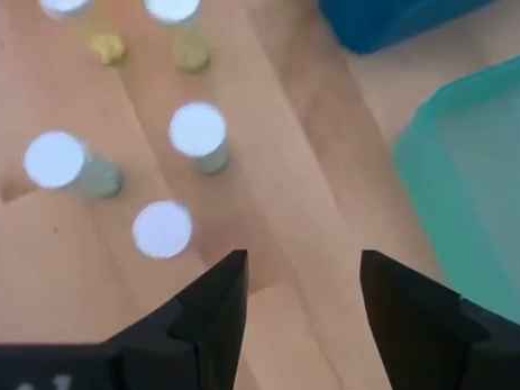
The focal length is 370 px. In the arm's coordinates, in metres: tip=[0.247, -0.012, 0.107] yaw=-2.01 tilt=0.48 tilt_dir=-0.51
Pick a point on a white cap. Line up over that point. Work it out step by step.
White cap: at (163, 223)
Going straight down, the gripper lands at: (283, 255)
Gap right in the picture ≈ -0.057 m
Gap up in the picture ≈ 0.016 m
Picture right, in the arm's axes = (cos(yaw), sin(yaw)) = (cos(-2.01), sin(-2.01)) = (-0.425, -0.905)
Picture up, in the arm's axes = (-sin(yaw), cos(yaw)) = (0.905, -0.425)
Move = gap right · picture right + gap up · picture up = -0.057 · (-0.425, -0.905) + 0.016 · (0.905, -0.425) = (0.039, 0.045) m
Goal = tip + move = (0.247, -0.012) + (0.039, 0.045) = (0.286, 0.033) m
Length of the move = √(0.039² + 0.045²) = 0.060 m
Lined up to begin with (within 0.02 m)? 0.060 ≥ 0.02, so no
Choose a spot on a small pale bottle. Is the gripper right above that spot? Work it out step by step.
Small pale bottle: at (63, 168)
Going straight down, the gripper lands at: (283, 255)
Gap right in the picture ≈ -0.103 m
Gap up in the picture ≈ 0.041 m
Picture right, in the arm's axes = (cos(yaw), sin(yaw)) = (cos(-2.01), sin(-2.01)) = (-0.425, -0.905)
Picture up, in the arm's axes = (-sin(yaw), cos(yaw)) = (0.905, -0.425)
Move = gap right · picture right + gap up · picture up = -0.103 · (-0.425, -0.905) + 0.041 · (0.905, -0.425) = (0.081, 0.076) m
Goal = tip + move = (0.247, -0.012) + (0.081, 0.076) = (0.328, 0.064) m
Length of the move = √(0.081² + 0.076²) = 0.111 m
Lined up (within 0.02 m)? 0.111 ≥ 0.02, so no
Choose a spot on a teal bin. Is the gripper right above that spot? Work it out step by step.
Teal bin: at (514, 147)
Going straight down, the gripper lands at: (283, 255)
Gap right in the picture ≈ 0.160 m
Gap up in the picture ≈ 0.073 m
Picture right, in the arm's axes = (cos(yaw), sin(yaw)) = (cos(-2.01), sin(-2.01)) = (-0.425, -0.905)
Picture up, in the arm's axes = (-sin(yaw), cos(yaw)) = (0.905, -0.425)
Move = gap right · picture right + gap up · picture up = 0.160 · (-0.425, -0.905) + 0.073 · (0.905, -0.425) = (-0.002, -0.176) m
Goal = tip + move = (0.247, -0.012) + (-0.002, -0.176) = (0.245, -0.188) m
Length of the move = √((-0.002)² + (-0.176)²) = 0.176 m
Lined up (within 0.02 m)? 0.176 ≥ 0.02, so no
